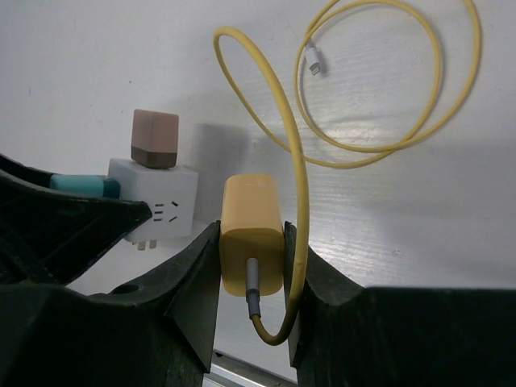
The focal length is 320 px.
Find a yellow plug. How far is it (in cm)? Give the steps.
Pixel: (251, 229)
Edge pixels: (221, 235), (283, 235)
Size in pixels = 283 - 221 = 62 px
True size ~ 2.5 cm
Depth = focal length * true size / size in pixels = 320 * 2.5 / 62 = 12.9 cm
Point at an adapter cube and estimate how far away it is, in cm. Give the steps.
Pixel: (155, 129)
Edge pixels: (152, 168), (157, 112)
Size in pixels = sqrt((157 - 152)**2 + (168 - 112)**2) = 56 px
True size ~ 4.6 cm
Depth = focal length * true size / size in pixels = 320 * 4.6 / 56 = 26.3 cm
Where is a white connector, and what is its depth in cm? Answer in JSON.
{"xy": [310, 52], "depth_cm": 24.4}
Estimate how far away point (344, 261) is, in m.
0.237
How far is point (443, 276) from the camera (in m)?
0.201
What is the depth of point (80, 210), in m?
0.213
